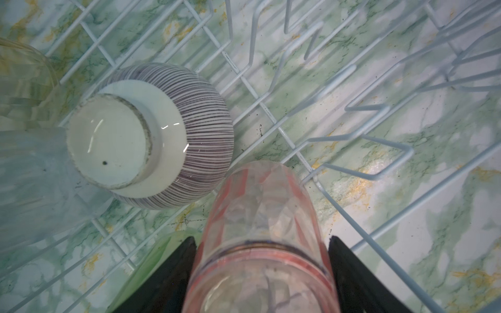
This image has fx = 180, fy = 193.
Input: To line the tool tip up with the dish rack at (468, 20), do you move up or down in the image? Tell me briefly.
Output: Up, as the camera sees it.
Input: Give me the depth of the dish rack. No need to be exact. Tell me briefly.
Output: The depth is 16cm.
